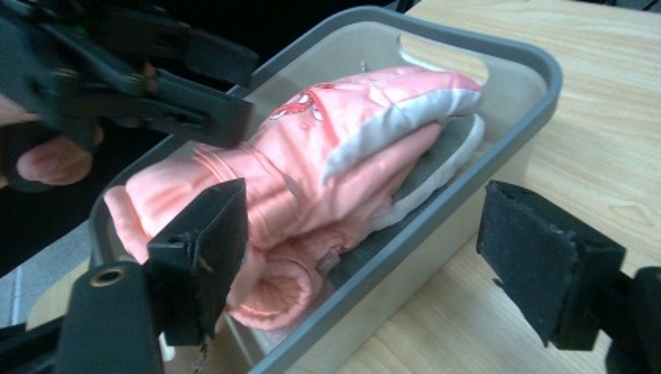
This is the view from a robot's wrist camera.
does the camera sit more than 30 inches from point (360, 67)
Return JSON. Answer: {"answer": false}
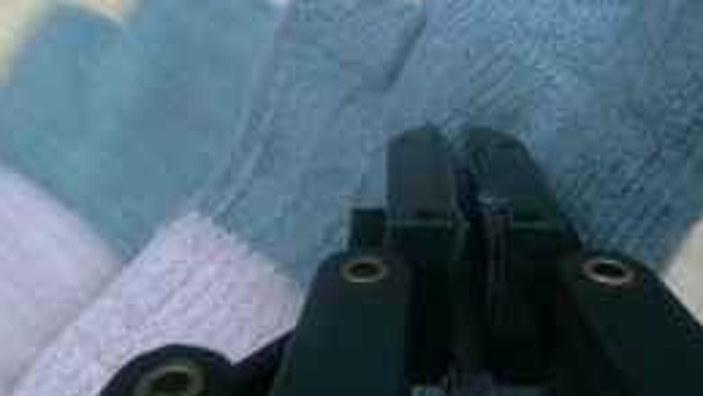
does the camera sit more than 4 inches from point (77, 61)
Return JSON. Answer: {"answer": true}
